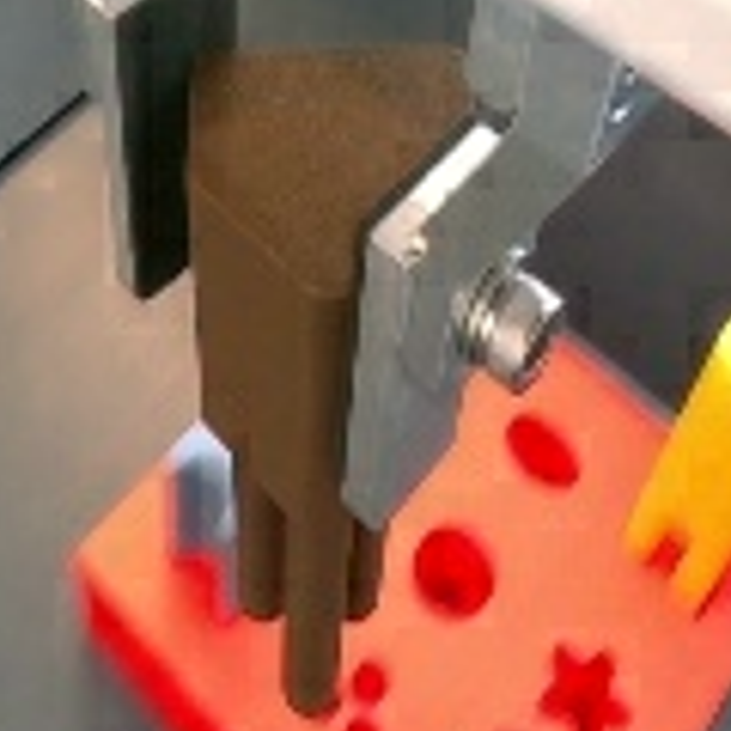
From the camera, how far is pixel (51, 484) (m)? Answer in a sentence. -> Looking through the camera, pixel (51, 484) is about 0.471 meters away.
depth of pixel (502, 417)
Answer in m. Answer in a sentence. -> Looking through the camera, pixel (502, 417) is about 0.465 meters away.
Along the viewing direction, how far away is pixel (581, 618) (m)? Answer in a sentence. -> The camera's distance to pixel (581, 618) comes out to 0.416 meters.
Determine whether pixel (57, 490) is located at a distance greater than 0.72 meters from the camera. (Y/N) -> N
